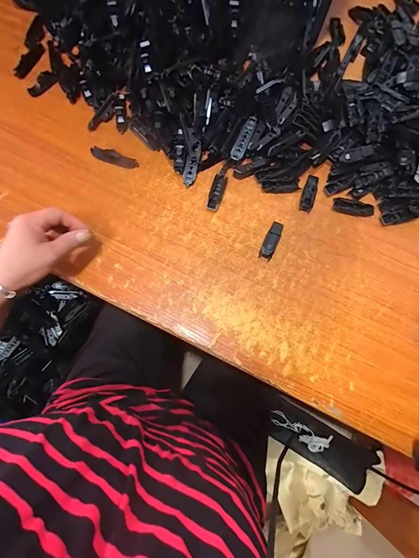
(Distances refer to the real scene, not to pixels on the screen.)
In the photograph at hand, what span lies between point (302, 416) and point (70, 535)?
0.46 m

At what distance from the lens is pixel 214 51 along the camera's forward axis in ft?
1.65

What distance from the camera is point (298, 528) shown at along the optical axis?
686 millimetres

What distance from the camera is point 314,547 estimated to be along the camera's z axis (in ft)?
3.04

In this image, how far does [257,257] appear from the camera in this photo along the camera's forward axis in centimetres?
45.0

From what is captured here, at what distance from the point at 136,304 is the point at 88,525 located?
267 millimetres

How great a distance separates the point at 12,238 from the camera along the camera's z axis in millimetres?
334

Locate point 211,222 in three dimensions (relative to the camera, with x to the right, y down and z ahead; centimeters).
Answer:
(0.4, -9.3, 46.4)

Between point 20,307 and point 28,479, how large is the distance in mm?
631

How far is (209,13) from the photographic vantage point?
0.51 metres

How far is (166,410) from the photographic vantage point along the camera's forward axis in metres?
0.41

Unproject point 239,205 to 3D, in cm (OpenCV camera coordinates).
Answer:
(5.1, -12.5, 47.4)

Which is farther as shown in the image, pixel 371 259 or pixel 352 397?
pixel 371 259

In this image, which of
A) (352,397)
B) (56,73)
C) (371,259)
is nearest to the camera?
(352,397)

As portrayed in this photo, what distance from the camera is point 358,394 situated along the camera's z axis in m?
0.40

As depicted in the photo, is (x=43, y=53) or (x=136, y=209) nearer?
(x=136, y=209)

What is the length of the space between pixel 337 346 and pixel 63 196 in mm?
500

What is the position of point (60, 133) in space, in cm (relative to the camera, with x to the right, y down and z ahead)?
(-26.1, -25.7, 49.4)

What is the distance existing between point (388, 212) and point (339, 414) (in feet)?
1.08

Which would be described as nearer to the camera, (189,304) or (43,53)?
(189,304)

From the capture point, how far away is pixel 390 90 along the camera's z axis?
48.2 cm

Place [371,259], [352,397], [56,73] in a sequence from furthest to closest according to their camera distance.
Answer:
[56,73], [371,259], [352,397]

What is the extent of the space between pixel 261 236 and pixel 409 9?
606 mm
